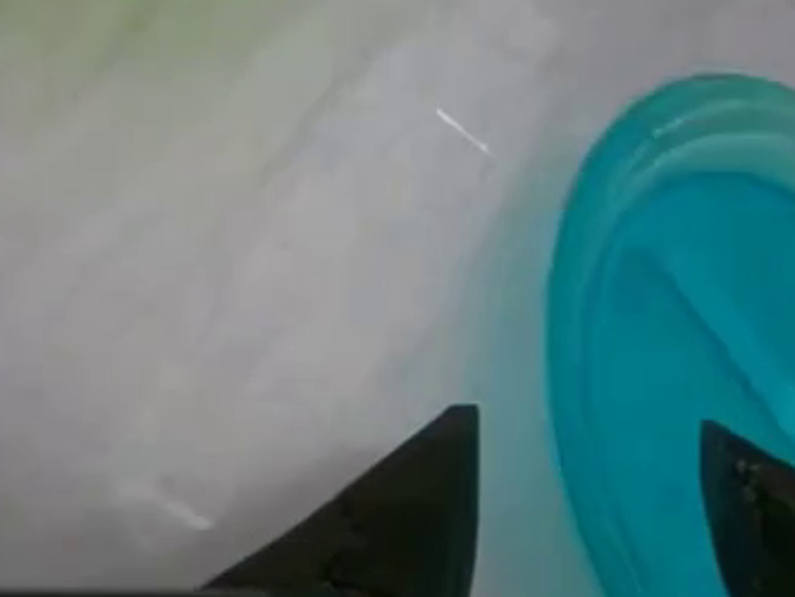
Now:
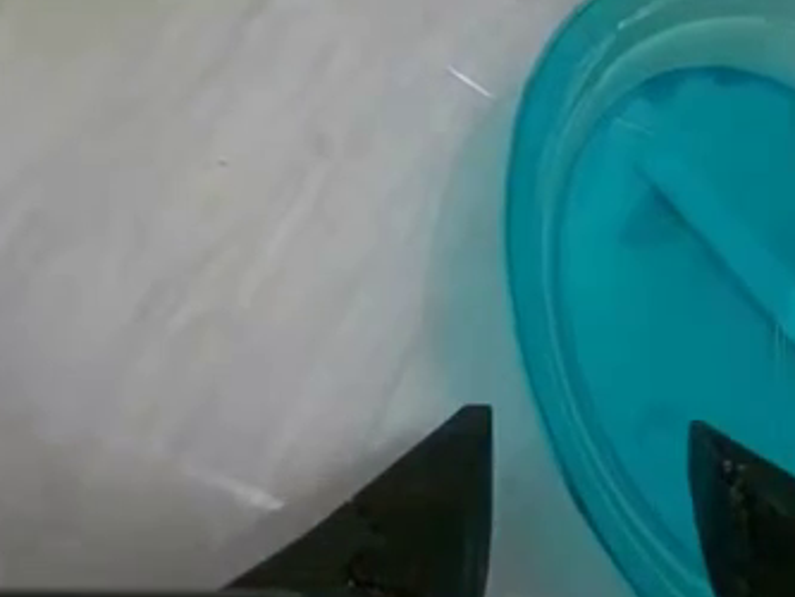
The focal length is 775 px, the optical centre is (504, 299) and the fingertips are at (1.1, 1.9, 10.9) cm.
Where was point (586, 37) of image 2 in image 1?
[629, 141]
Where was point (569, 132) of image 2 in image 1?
[605, 222]
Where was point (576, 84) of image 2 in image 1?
[615, 183]
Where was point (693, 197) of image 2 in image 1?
[699, 288]
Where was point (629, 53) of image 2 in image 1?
[663, 157]
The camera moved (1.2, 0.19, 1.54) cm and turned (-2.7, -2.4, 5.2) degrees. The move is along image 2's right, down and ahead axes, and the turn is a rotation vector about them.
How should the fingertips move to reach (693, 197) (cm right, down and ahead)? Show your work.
Match in image 1: (699, 288)
Lens distortion: small
Without the rotation = (699, 288) rotated by (2.7, 2.4, -5.2) degrees = (731, 232)
Shift in x = 731 - 693 = 38 px
Pixels from centre = 731 - 504 = 227 px
Depth = (focal length * move right - pixels from centre * move ahead) / shift = (775 * 1.2 - 227 * 1.54) / 38 = (930 - 349.58) / 38 = 580.42 / 38 = 15.3 cm
Right of the camera = (x - centre x) * depth / focal length = (693 - 504) * 15.3 / 775 = 3.7 cm
Down from the camera = (y - centre y) * depth / focal length = (197 - 299) * 15.3 / 775 = -2.0 cm
From the fingertips = (right, down, depth) - fingertips = (3.7, -2.0, 15.3) - (1.1, 1.9, 10.9) = (2.6, -3.9, 4.4) cm
If I closed now, would that point be between the fingertips? no
